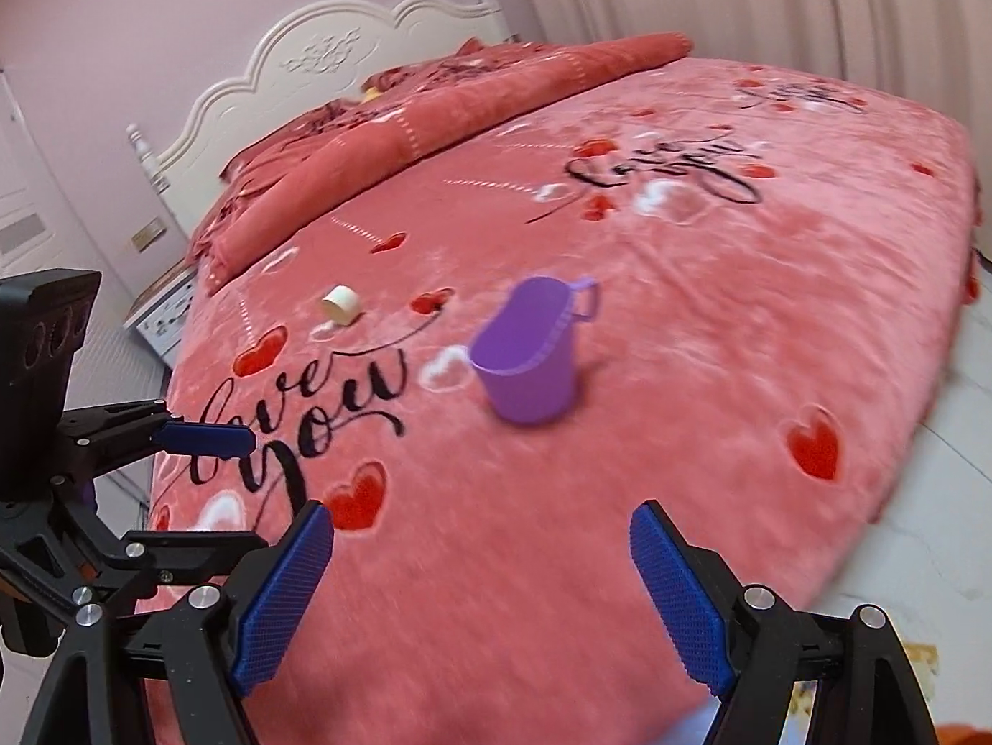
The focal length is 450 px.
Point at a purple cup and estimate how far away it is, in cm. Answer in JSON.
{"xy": [543, 349], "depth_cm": 24.0}
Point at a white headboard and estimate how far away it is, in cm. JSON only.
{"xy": [316, 57], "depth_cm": 148.7}
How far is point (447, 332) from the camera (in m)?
0.38
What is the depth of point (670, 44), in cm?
102.4
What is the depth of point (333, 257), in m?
0.64
